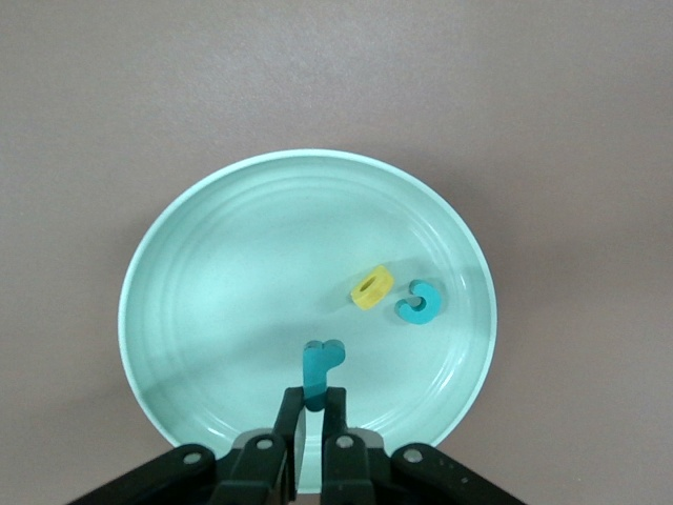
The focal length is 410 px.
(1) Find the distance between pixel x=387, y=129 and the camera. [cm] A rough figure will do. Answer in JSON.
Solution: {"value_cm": 21}
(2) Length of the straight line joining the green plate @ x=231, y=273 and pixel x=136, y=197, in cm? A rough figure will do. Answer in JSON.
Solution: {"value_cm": 6}
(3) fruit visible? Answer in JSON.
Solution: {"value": false}
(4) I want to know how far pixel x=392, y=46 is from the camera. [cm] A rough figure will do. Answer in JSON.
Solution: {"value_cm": 20}
